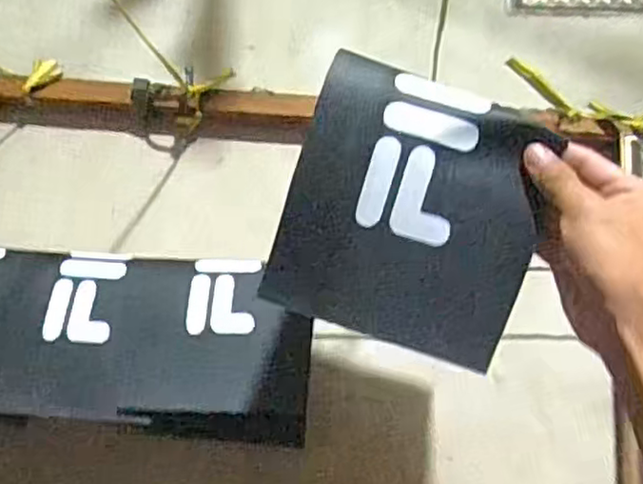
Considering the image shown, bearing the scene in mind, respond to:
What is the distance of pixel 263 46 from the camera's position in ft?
2.466

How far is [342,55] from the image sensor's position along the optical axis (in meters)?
0.407

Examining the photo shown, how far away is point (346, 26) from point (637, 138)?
0.332 metres

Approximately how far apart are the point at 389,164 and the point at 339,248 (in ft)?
0.196

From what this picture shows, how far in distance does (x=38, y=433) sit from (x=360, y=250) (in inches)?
13.72

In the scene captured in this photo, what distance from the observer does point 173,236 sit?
0.694m

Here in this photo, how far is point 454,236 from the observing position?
39.5 centimetres

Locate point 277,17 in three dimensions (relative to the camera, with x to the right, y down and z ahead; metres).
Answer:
(-0.052, -0.261, 0.766)

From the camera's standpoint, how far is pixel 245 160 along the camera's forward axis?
0.705 meters

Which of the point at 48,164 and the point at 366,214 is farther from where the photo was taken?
the point at 48,164

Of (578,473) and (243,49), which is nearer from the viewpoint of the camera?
(578,473)

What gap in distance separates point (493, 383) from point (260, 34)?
462mm

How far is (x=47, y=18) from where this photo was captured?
78.1cm

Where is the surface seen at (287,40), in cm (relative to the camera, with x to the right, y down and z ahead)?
(-3.9, -23.1, 75.3)

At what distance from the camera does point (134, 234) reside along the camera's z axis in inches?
27.49

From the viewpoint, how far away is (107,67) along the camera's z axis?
2.511ft

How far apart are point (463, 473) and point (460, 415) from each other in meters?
0.050

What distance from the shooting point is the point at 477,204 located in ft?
1.289

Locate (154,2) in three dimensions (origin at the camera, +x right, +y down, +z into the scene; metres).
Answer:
(-0.199, -0.285, 0.782)

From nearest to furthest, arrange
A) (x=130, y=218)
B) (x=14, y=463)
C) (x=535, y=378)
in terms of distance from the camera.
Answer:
(x=14, y=463)
(x=535, y=378)
(x=130, y=218)

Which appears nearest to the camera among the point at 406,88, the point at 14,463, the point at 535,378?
the point at 406,88

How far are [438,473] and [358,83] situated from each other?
1.232 feet

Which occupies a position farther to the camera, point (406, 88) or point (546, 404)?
point (546, 404)
